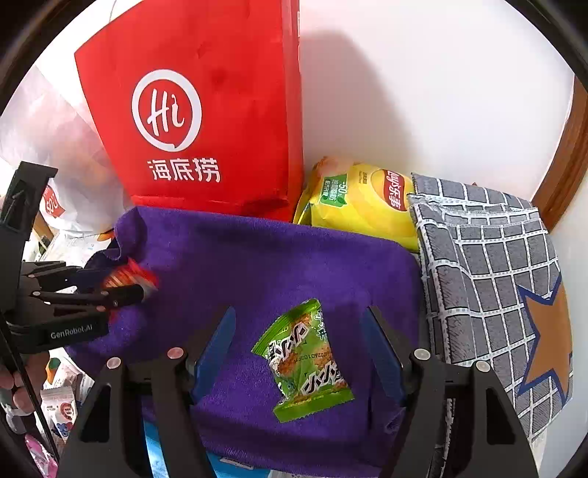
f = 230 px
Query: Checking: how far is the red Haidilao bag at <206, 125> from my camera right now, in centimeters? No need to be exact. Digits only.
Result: 15
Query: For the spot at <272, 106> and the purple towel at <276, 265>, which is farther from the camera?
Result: purple towel at <276, 265>
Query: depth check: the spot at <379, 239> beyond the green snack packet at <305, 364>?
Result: Yes
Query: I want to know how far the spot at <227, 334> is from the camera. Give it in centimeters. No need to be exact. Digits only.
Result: 9
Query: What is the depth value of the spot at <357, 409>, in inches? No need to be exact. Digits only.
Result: 6
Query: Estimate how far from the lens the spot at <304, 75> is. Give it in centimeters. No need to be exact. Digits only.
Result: 21
